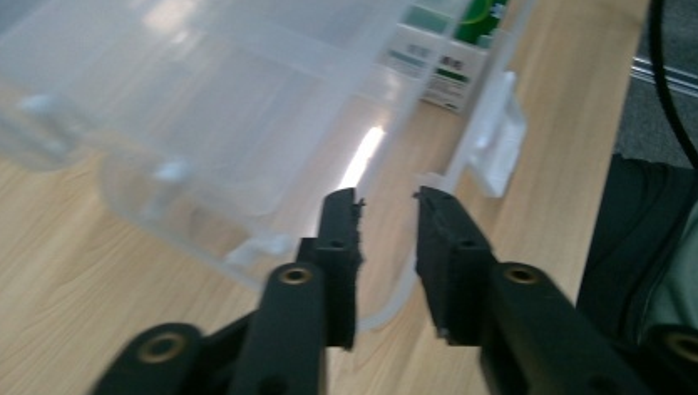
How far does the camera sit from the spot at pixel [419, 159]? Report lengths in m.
0.32 meters

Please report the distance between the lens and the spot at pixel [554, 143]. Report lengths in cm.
31 centimeters

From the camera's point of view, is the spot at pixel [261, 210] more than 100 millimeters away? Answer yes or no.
Yes

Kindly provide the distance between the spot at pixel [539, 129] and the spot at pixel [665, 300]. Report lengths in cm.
18 centimeters

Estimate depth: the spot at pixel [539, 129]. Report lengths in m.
0.32 meters

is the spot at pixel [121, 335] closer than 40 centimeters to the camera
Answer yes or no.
Yes

